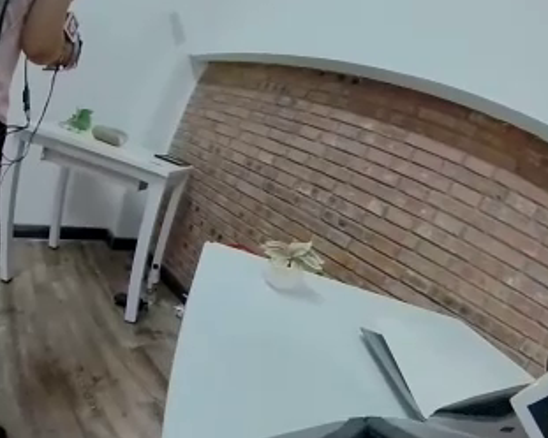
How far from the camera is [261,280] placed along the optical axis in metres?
0.436

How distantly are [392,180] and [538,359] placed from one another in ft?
2.734

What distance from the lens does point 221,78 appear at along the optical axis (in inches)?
70.86

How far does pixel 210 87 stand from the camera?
1857 mm

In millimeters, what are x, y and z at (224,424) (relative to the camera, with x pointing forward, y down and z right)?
(157, 139, -44)

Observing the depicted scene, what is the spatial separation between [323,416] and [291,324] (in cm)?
14.8

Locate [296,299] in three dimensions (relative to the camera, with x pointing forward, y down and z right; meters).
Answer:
(0.408, 0.127, 0.033)

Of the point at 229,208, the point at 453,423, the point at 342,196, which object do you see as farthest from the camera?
the point at 229,208

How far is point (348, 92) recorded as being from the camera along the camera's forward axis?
114.5cm

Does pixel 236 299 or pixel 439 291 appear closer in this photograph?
pixel 236 299

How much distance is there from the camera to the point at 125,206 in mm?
2014

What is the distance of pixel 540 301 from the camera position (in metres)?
0.528

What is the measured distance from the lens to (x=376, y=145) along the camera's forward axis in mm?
1012

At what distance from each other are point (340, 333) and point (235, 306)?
0.502 ft

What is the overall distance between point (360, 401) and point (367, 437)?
173 millimetres

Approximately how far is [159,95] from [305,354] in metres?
2.105

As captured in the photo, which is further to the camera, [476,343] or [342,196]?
[342,196]

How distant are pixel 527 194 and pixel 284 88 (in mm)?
1221

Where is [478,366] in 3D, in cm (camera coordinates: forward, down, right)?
(36.0, 28.3, 38.9)

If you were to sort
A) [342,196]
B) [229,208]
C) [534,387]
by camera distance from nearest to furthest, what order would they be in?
[534,387] < [342,196] < [229,208]

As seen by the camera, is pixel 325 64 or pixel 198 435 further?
pixel 325 64

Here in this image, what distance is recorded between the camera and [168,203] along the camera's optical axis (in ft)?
5.657

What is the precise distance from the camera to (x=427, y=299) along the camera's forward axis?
0.772m
